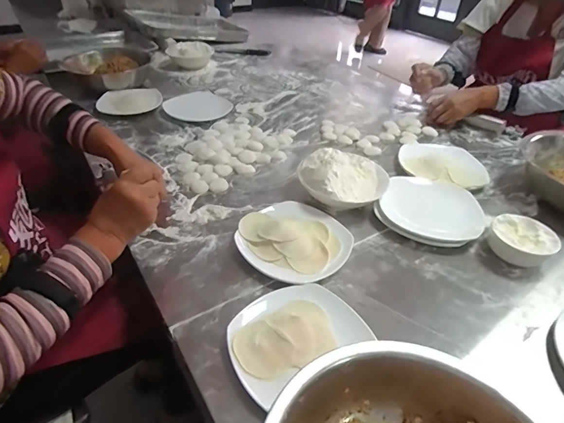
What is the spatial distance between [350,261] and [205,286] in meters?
0.241

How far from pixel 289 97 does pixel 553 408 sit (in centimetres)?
96.3

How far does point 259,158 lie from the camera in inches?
34.11

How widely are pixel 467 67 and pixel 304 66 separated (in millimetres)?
559

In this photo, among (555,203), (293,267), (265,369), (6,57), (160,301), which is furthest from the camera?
(6,57)

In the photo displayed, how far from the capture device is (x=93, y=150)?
67.2 cm

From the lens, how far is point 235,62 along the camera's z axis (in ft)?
4.729

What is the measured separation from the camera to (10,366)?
380mm

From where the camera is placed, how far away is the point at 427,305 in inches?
22.91

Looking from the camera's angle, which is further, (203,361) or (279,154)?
(279,154)

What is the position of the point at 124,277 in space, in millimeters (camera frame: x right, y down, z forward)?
(-267, 111, 621)

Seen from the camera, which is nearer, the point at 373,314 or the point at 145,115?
the point at 373,314

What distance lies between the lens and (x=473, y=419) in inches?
16.27

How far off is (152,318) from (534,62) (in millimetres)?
1158

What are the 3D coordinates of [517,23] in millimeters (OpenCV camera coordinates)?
(653, -524, 1104)

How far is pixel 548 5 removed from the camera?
105.1 cm

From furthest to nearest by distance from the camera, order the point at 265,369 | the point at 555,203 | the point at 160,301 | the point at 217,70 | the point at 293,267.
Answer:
the point at 217,70, the point at 555,203, the point at 293,267, the point at 160,301, the point at 265,369

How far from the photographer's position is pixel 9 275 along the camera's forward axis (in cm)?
44.4

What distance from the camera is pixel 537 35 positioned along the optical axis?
1085 mm

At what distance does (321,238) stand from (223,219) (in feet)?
0.615

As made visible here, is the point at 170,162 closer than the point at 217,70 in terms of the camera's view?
Yes

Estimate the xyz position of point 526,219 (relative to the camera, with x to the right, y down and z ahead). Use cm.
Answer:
(41.4, 1.4, 67.7)

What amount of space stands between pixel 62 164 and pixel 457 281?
95.4 cm
